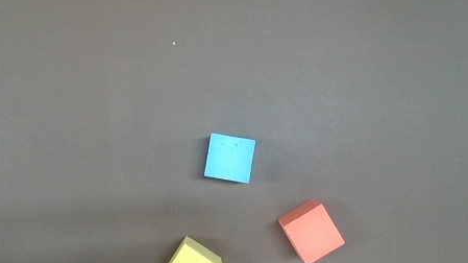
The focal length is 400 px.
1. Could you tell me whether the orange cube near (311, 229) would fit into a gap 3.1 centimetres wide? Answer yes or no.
No.
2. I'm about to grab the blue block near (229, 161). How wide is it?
Best guess: 6.0 centimetres.
